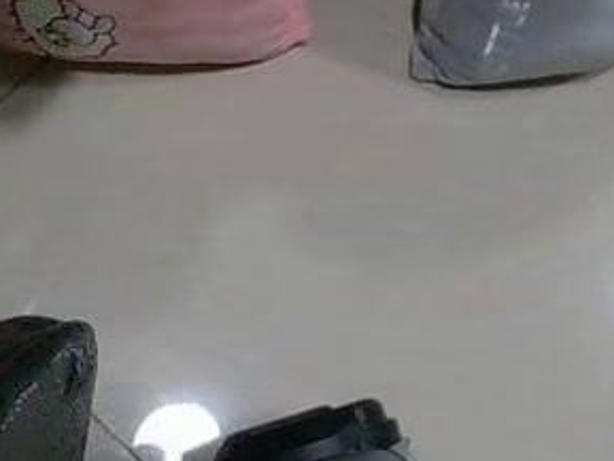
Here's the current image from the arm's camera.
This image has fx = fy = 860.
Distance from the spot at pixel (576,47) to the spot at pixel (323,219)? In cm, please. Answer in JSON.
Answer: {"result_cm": 24.5}
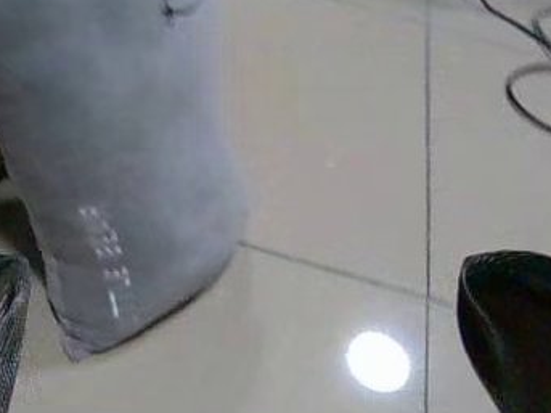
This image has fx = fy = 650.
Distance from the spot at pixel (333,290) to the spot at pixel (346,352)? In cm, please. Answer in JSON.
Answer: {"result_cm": 7.8}
